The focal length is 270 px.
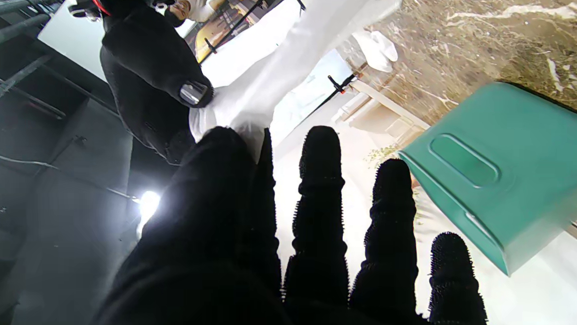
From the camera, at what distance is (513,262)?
1.030ft

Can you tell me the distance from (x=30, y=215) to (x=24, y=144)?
0.802 metres

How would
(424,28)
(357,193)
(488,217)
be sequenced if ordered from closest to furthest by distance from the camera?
(488,217) < (424,28) < (357,193)

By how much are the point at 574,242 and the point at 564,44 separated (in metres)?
0.462

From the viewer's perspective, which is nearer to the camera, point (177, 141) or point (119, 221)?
point (177, 141)

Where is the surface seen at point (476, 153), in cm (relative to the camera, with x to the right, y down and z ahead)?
(19.6, -0.9, 27.5)

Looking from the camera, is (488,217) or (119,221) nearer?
(488,217)

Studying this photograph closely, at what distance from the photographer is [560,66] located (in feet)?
0.761

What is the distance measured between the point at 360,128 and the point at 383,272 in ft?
3.192

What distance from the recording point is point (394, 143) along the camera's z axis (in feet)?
2.857

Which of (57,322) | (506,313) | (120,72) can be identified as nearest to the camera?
(120,72)

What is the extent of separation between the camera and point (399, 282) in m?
0.102

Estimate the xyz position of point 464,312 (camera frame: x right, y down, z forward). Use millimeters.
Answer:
(65, 56, 97)

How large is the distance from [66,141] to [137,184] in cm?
81.9

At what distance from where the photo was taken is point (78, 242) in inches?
87.98

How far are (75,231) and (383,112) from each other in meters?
2.562

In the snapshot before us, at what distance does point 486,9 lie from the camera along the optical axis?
256 mm

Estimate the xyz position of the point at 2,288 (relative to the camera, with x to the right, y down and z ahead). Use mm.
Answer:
(-1930, 850, 1884)

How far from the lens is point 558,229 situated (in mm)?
341

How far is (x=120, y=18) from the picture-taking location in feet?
0.673

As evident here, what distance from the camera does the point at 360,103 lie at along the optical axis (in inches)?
44.74

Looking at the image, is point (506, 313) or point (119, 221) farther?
point (119, 221)

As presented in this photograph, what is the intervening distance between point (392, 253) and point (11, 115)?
3.818 meters
